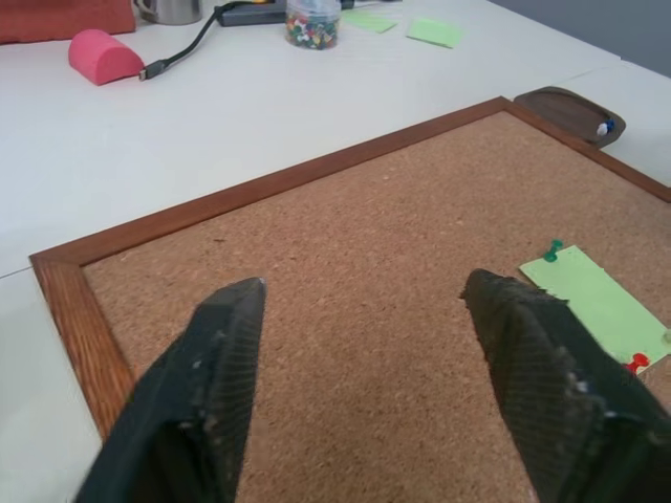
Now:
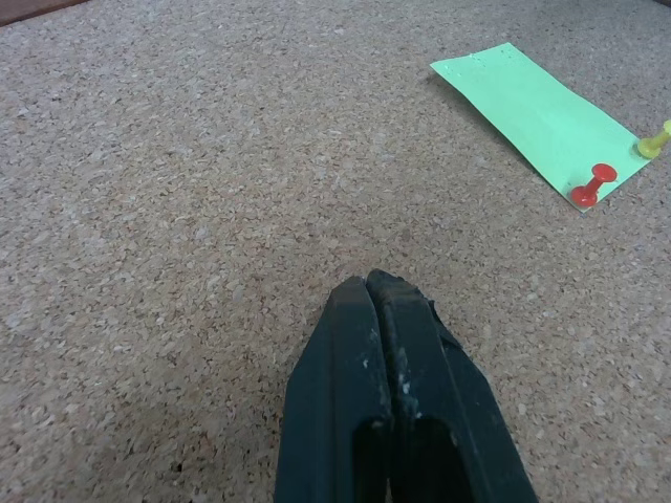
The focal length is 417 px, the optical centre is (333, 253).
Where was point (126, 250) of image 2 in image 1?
[345, 367]
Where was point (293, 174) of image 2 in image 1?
[437, 329]
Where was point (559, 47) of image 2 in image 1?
[612, 248]
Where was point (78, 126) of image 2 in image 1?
[306, 278]
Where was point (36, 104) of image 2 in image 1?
[281, 259]
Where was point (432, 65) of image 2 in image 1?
[523, 257]
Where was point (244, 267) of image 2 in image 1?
[413, 388]
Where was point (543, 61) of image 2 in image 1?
[600, 259]
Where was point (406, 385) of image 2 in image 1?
on the gripper
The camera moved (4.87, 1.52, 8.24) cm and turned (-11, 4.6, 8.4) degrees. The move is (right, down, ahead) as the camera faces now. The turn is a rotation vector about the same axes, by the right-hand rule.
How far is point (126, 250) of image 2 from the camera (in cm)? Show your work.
In image 1: (345, 367)
Lens distortion: small
With the camera's turn undone = (345, 367) rotated by (11, -4.6, -8.4) degrees = (322, 284)
Parallax in x = 322 - 126 = 196 px
Pixels from centre = 322 - 333 = -11 px
Depth = (focal length * move right - pixels from centre * move ahead) / parallax = (417 * 4.87 - (-11) * 8.24) / 196 = (2030.79 - (-90.64)) / 196 = 2121.43 / 196 = 10.8 cm
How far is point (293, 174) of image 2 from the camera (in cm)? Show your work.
In image 1: (437, 329)
Lens distortion: small
With the camera's turn undone = (437, 329) rotated by (11, -4.6, -8.4) degrees = (405, 235)
Parallax in x = 405 - 293 = 112 px
Pixels from centre = 405 - 333 = 72 px
Depth = (focal length * move right - pixels from centre * move ahead) / parallax = (417 * 4.87 - 72 * 8.24) / 112 = (2030.79 - 593.28) / 112 = 1437.51 / 112 = 12.8 cm
